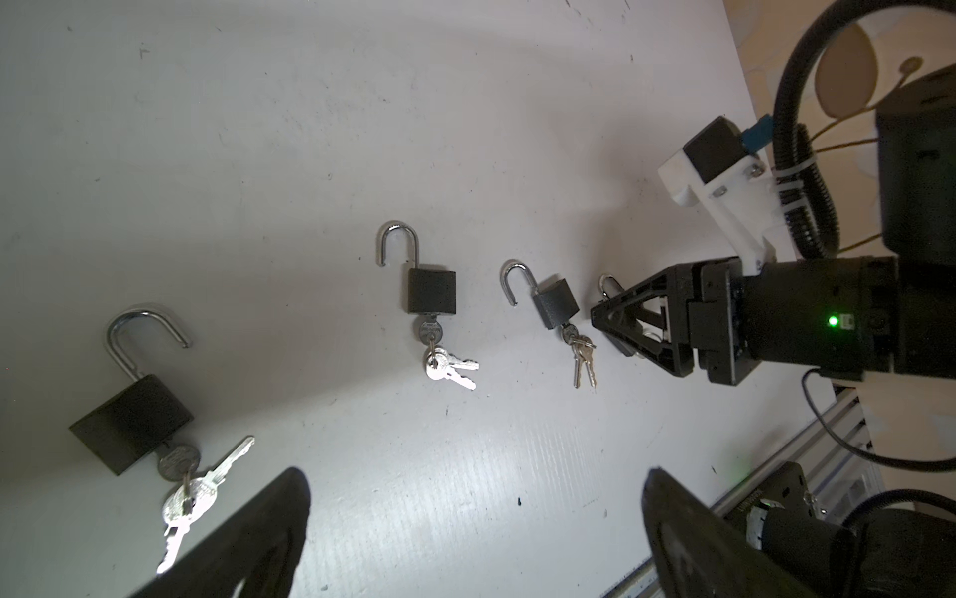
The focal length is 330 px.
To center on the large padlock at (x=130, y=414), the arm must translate left.
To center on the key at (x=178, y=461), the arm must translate left.
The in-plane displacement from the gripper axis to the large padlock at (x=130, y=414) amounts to 15.7 cm to the left and 2.4 cm down.
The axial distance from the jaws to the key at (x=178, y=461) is 5.2 cm.
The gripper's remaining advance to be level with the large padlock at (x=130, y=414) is 5.4 cm.
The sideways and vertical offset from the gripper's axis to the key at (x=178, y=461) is 14.4 cm to the left and 5.1 cm down.
